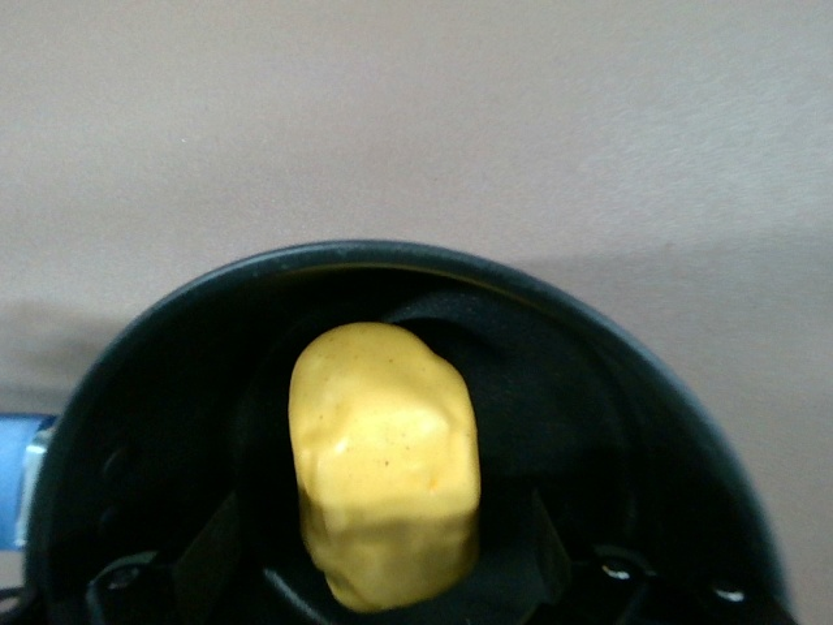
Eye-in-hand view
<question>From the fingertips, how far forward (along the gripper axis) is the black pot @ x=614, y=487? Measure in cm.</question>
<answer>Approximately 0.6cm.</answer>
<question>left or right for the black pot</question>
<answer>Right, judging by the image.</answer>
